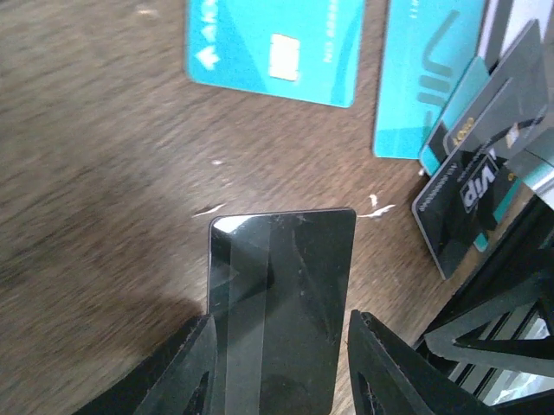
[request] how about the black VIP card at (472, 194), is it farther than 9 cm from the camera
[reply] yes
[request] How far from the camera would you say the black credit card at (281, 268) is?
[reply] approximately 10.7 cm
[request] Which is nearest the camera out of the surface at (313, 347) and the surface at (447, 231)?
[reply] the surface at (313, 347)
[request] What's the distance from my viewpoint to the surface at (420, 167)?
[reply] approximately 13.6 cm
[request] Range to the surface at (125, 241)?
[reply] approximately 8.0 cm
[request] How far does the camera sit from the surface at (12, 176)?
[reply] approximately 6.6 cm
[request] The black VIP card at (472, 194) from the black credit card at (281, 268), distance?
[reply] approximately 10.6 cm
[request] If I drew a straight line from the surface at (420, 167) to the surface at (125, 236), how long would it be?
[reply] approximately 11.1 cm
